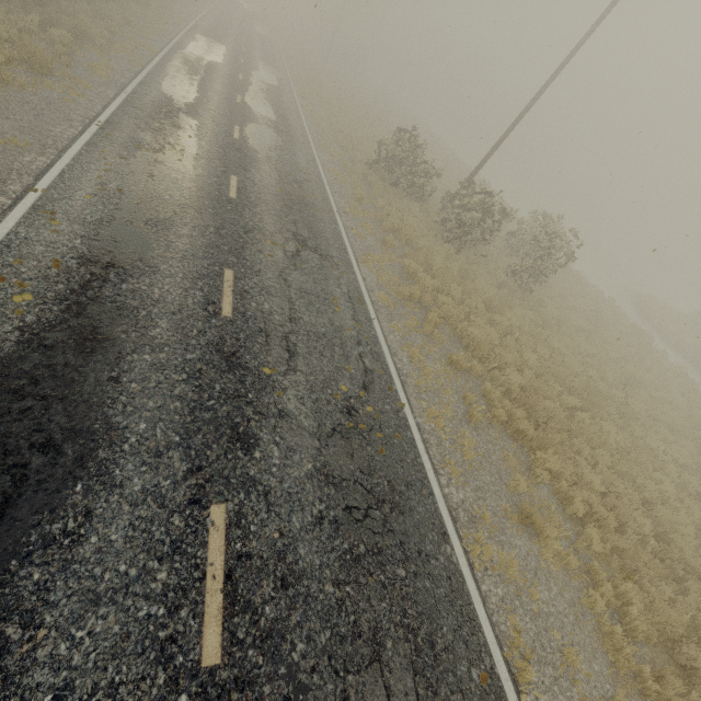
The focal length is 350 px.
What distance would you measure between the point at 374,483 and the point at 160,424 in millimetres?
3241

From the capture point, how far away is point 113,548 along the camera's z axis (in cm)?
362

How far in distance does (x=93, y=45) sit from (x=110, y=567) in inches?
774

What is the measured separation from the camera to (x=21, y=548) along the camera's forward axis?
335 cm

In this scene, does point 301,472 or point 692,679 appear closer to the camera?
point 301,472

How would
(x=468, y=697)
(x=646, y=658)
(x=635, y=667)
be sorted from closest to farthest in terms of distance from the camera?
(x=468, y=697) < (x=635, y=667) < (x=646, y=658)

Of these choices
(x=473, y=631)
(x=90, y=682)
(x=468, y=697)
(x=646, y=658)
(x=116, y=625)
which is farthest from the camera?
(x=646, y=658)

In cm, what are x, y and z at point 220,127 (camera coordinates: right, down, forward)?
(-489, -839, 1320)

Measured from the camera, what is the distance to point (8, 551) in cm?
330

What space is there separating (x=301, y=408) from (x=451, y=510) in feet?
10.4

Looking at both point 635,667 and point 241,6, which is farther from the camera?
point 241,6

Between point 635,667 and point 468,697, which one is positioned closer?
point 468,697

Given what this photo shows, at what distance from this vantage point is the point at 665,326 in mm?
24656

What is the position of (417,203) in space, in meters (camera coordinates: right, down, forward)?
(3.46, -7.57, 18.02)

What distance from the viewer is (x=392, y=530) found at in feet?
16.9

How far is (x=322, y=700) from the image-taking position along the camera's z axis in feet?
11.5

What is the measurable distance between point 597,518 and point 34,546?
988 cm

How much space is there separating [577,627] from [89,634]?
6786 mm

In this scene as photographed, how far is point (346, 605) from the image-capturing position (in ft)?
13.8

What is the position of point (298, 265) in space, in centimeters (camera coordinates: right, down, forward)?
(-133, -217, 895)

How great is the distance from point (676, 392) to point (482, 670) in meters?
16.1

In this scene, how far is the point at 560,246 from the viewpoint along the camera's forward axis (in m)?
14.7

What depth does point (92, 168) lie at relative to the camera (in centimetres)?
810
